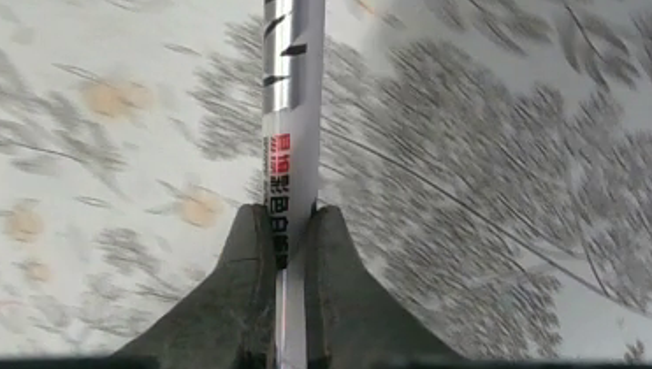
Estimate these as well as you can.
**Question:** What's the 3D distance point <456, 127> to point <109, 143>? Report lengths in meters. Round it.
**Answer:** roughly 0.11 m

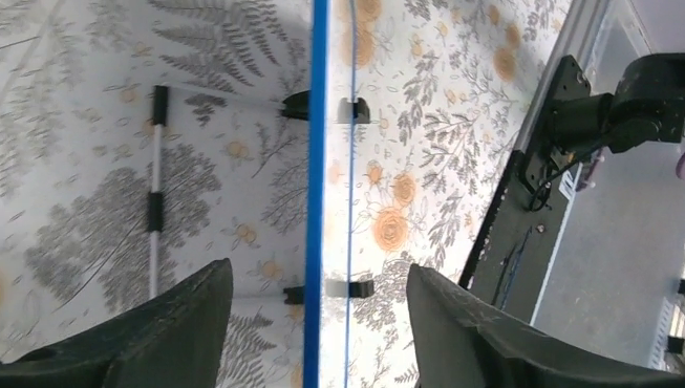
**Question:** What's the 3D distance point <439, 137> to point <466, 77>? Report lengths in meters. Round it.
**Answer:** roughly 0.08 m

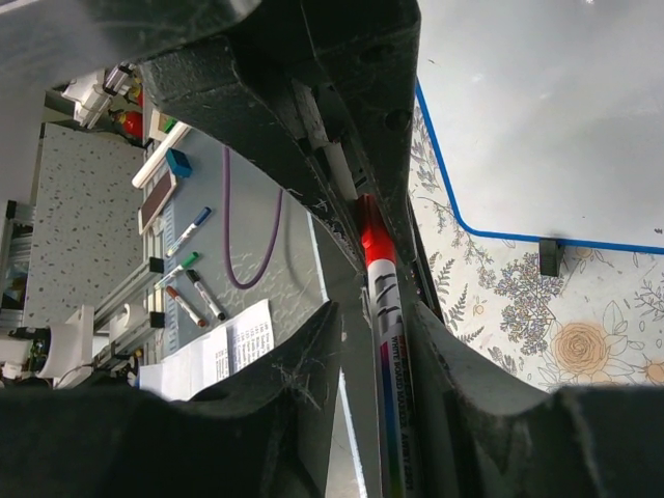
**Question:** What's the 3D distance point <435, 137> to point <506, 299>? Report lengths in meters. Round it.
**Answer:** roughly 0.15 m

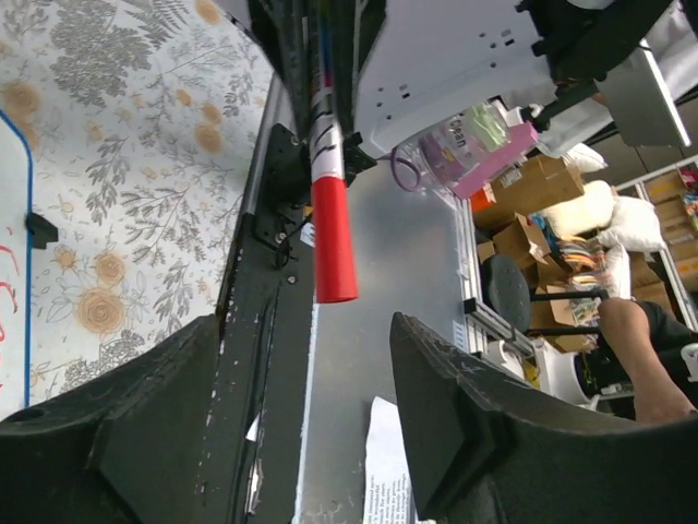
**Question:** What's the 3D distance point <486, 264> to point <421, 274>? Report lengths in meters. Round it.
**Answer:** roughly 0.93 m

